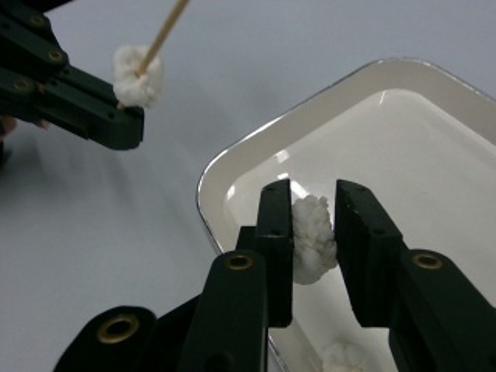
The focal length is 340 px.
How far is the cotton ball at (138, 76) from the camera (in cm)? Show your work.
Real size: about 2.2 cm
Edge pixels: (138, 47), (138, 104)
Apparent size = 104 - 47 = 57 px
Depth = focal length * real size / apparent size = 340 * 2.2 / 57 = 13.1 cm
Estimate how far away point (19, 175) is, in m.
0.232
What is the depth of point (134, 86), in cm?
12.8
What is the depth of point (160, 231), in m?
0.183
